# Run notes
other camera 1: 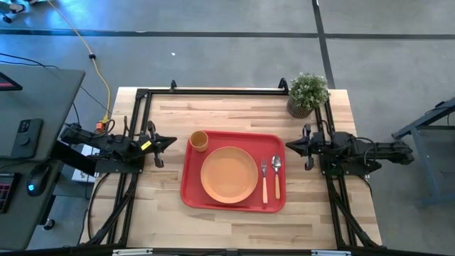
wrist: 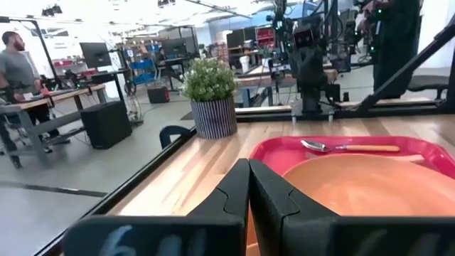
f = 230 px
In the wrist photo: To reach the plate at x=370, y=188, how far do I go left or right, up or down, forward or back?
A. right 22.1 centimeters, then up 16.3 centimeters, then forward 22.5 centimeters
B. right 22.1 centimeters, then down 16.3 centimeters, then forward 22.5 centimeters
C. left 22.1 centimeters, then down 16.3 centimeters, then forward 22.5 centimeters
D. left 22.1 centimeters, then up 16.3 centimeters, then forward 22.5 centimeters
B. right 22.1 centimeters, then down 16.3 centimeters, then forward 22.5 centimeters
